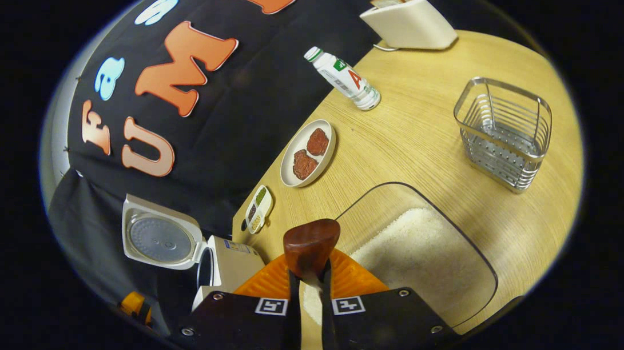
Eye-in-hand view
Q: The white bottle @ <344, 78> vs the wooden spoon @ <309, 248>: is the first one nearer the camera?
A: no
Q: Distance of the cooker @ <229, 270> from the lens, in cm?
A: 26.5
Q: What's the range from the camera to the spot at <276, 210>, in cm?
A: 50.3
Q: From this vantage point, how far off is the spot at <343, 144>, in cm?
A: 39.3
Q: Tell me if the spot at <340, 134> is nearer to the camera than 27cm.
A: no
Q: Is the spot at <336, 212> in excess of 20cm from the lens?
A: yes
